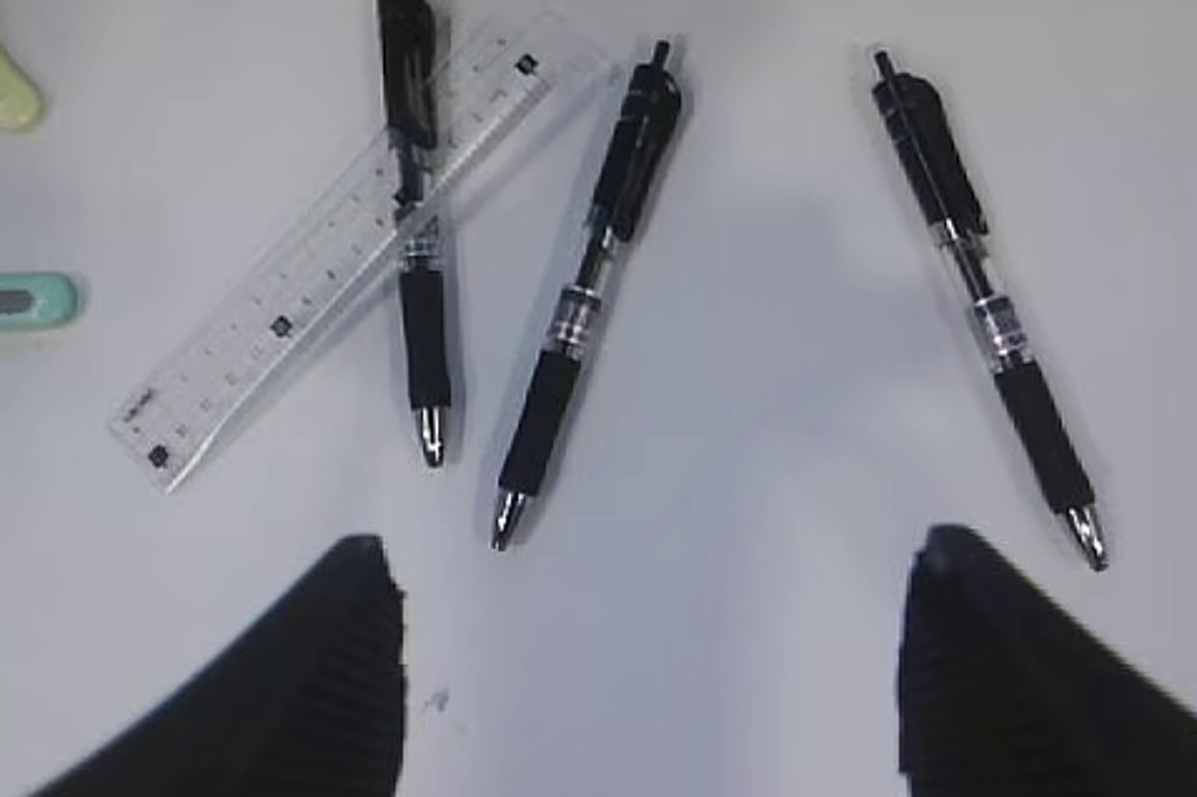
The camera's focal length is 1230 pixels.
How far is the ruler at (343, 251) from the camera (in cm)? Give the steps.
Physical size ≈ 17.2 cm
Edges: (139, 457), (567, 28)
Apparent size = √((567 - 139)² + (457 - 28)²) = 606 px
Distance from the camera = focal length · physical size / apparent size = 1230 · 17.2 / 606 = 34.9 cm
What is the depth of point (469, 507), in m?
0.334
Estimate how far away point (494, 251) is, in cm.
34.7
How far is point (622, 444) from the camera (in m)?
0.333
